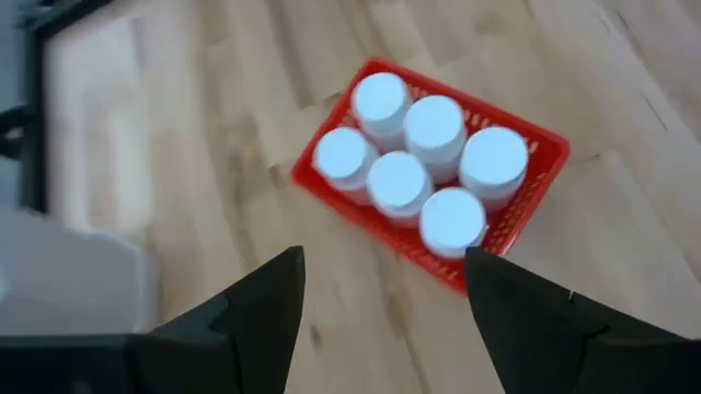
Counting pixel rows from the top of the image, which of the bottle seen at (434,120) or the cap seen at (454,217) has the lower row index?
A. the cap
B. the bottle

B

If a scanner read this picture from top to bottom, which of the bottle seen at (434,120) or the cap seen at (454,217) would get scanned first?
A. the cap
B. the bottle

B

